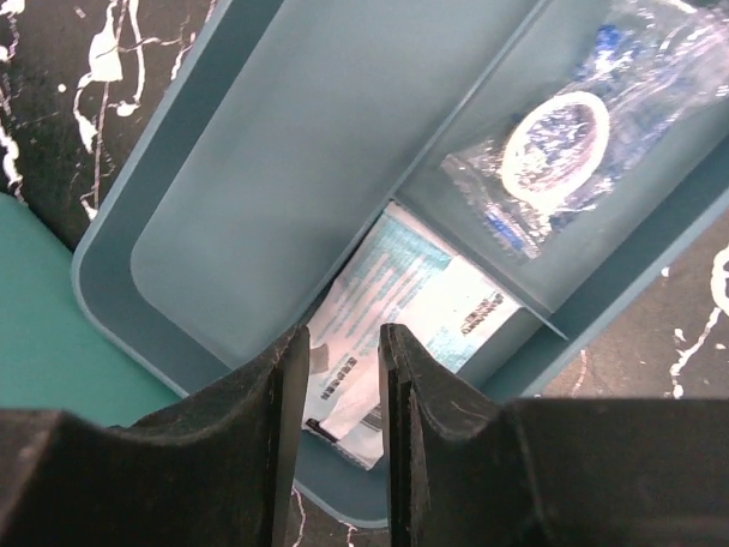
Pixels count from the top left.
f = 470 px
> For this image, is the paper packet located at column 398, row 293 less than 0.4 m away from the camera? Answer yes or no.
Yes.
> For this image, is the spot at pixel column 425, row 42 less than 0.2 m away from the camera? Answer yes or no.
Yes.
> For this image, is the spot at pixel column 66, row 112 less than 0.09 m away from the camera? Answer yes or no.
No.
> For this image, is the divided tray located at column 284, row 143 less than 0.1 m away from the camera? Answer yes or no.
No.
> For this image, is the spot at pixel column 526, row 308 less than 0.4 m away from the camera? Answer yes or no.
Yes.
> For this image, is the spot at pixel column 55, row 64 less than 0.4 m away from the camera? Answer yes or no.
Yes.
